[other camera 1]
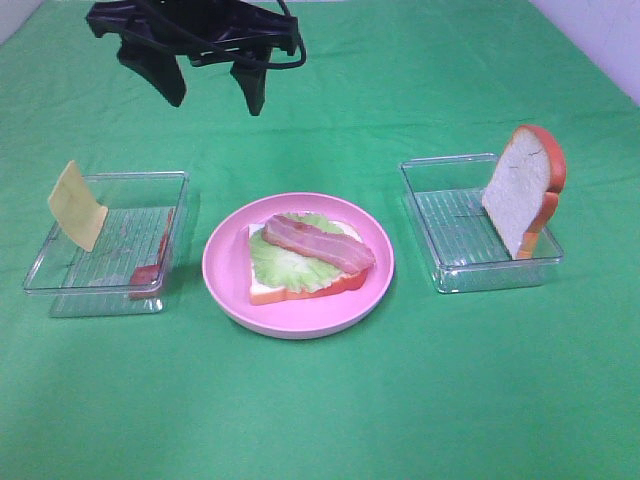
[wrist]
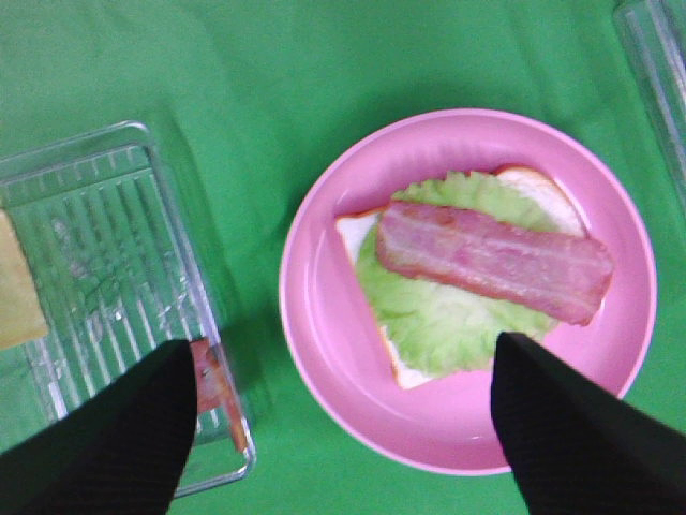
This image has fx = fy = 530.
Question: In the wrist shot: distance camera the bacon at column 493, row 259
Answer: 11.5 inches

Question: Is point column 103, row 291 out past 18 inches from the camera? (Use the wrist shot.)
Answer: no

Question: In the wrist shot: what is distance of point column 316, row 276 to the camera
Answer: 12.5 inches

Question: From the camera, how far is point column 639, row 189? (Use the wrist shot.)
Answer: 12.9 inches

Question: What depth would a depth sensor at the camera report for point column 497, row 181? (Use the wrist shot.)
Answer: 11.6 inches

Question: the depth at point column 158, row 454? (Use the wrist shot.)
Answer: 3.9 inches

